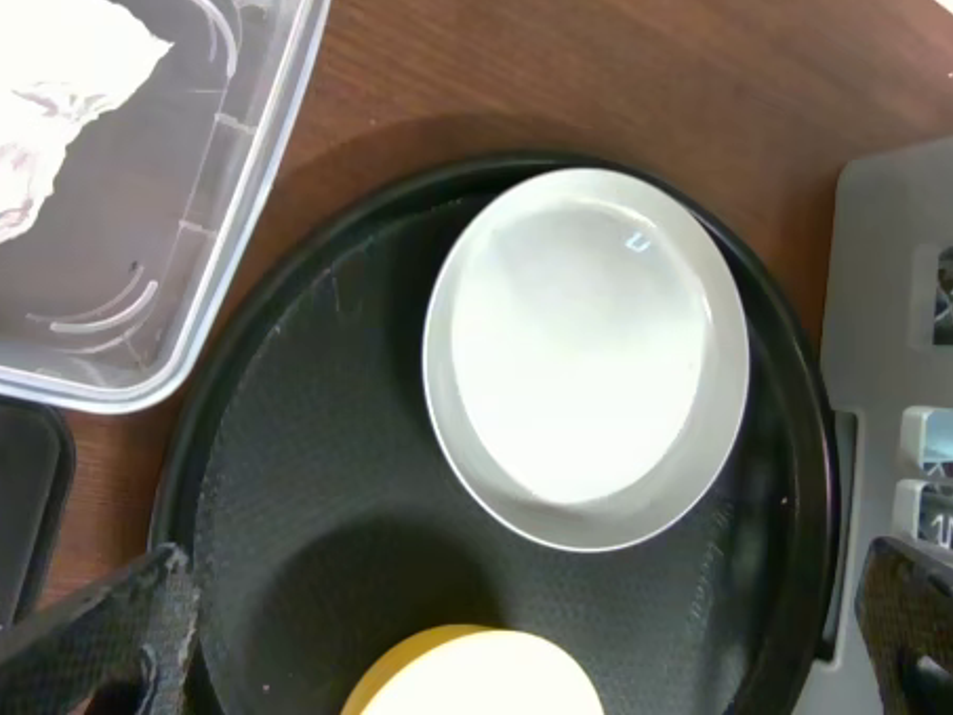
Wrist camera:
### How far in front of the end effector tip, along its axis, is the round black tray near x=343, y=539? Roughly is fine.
6 inches.

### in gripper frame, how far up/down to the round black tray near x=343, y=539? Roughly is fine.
Down by 5 inches.

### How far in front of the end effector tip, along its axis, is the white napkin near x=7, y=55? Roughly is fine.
7 inches.

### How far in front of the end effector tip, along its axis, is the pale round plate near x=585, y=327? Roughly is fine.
10 inches.

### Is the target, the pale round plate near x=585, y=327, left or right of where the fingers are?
Right.

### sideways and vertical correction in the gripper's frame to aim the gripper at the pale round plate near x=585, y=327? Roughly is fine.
Right by 1 inch; down by 3 inches.

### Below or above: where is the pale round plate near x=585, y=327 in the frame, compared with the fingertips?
In the frame, the pale round plate near x=585, y=327 is above the fingertips.

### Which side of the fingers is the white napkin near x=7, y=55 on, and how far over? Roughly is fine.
Left by 7 inches.

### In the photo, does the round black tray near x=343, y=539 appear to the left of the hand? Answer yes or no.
Yes.

